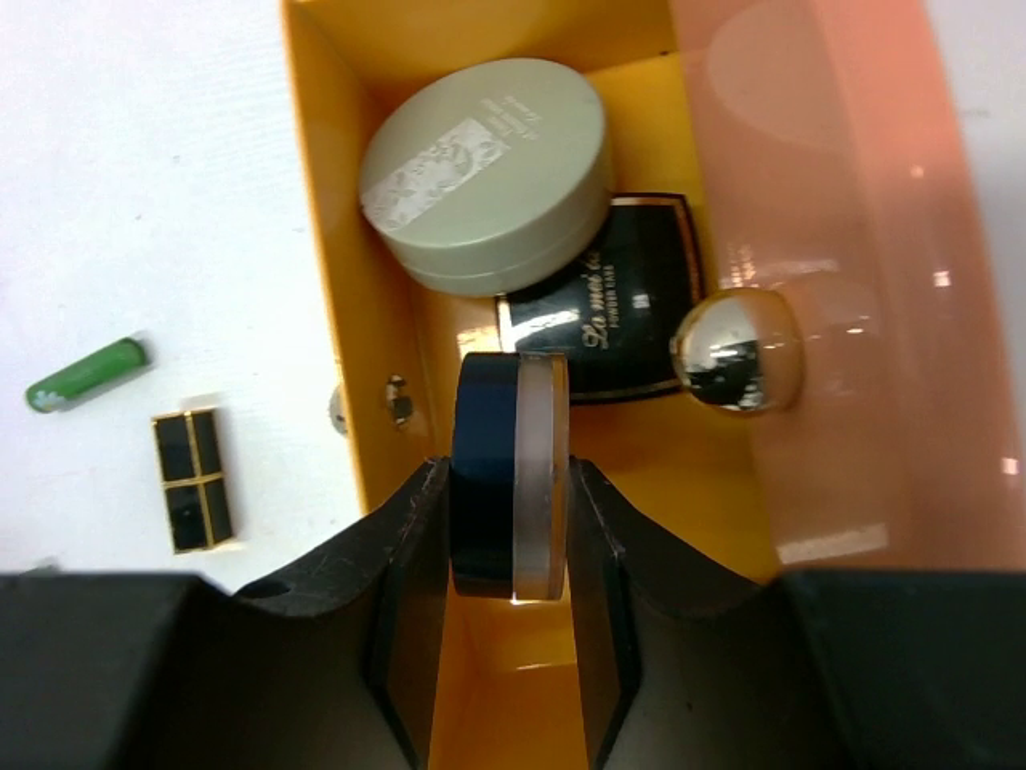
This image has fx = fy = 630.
Q: Should the photographer's focus distance for the green tube at pixel (122, 356) be set farther or nearer compared with that for the round compact at pixel (486, 177)?
A: farther
Q: To bring the green tube at pixel (122, 356) toward the round compact at pixel (486, 177), should the gripper drag it rightward in the image?
A: yes
Q: With the origin at the green tube at pixel (122, 356) and x increasing to the left in the image, is the round compact at pixel (486, 177)'s x coordinate negative or positive?
A: negative
Q: Assuming identical actual sizes, which would cover fewer pixels: the round compact at pixel (486, 177) or the green tube at pixel (122, 356)?
A: the green tube
